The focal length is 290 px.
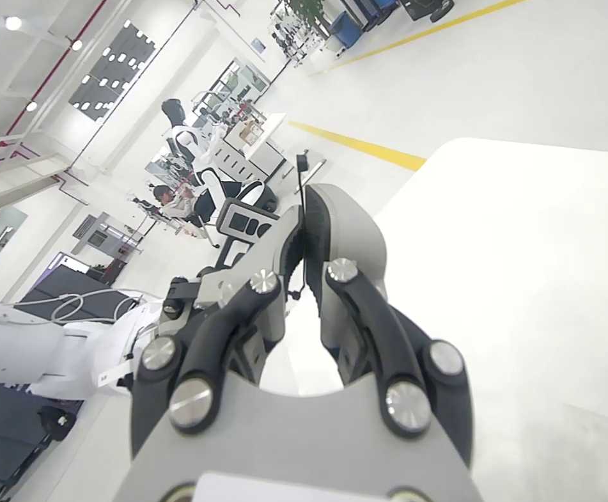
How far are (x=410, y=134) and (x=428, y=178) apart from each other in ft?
5.37

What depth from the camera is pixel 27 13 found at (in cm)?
519.1

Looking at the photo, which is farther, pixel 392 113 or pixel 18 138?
pixel 18 138

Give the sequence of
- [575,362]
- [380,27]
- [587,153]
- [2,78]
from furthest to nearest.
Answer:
[2,78] → [380,27] → [587,153] → [575,362]

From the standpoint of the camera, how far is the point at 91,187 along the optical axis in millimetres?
6715

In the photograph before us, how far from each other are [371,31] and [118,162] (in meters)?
6.44

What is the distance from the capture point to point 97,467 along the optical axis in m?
3.05

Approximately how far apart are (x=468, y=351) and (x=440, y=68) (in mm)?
2567

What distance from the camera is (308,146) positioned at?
11.361ft

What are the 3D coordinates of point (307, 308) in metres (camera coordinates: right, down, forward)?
(0.007, 0.121, 0.673)

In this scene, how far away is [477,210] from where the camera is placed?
0.48 m

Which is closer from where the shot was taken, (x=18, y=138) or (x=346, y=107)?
(x=346, y=107)

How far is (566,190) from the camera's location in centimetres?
39.2

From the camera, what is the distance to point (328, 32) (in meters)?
4.92

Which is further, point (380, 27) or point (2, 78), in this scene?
point (2, 78)

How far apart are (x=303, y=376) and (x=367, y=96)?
10.531 feet

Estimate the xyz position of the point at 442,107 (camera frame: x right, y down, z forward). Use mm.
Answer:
(976, -1016, 1859)

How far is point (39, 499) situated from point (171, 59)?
791.7 centimetres

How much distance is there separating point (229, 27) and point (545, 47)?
24.222ft

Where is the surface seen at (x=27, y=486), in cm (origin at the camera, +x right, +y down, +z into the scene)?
(-356.9, 295.9, 420.9)

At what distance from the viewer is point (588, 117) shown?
110.5 cm

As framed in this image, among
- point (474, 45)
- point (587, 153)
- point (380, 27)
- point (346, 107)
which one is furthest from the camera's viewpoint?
point (380, 27)

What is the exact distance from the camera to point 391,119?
90.40 inches
